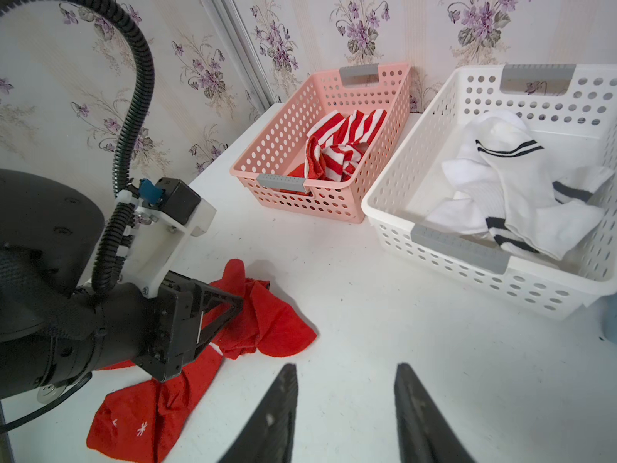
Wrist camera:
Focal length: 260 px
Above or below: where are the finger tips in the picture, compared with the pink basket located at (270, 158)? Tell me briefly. In the picture, the finger tips are below the pink basket located at (270, 158).
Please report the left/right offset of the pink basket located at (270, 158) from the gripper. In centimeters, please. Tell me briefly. About 12.9 cm to the left, I think.
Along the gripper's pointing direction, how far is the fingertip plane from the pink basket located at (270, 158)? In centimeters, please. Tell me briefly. That'd be 40.3 cm.
